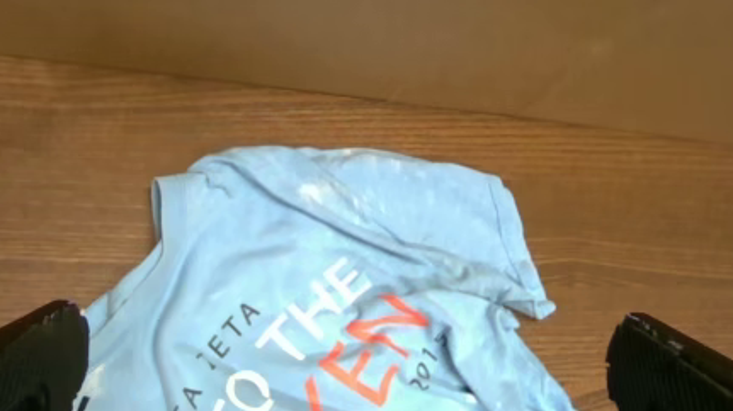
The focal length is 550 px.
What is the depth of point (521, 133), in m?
0.57
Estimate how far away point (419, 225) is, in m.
0.47
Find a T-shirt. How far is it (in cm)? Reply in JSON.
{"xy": [306, 321], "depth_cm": 40.6}
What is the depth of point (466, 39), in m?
0.45
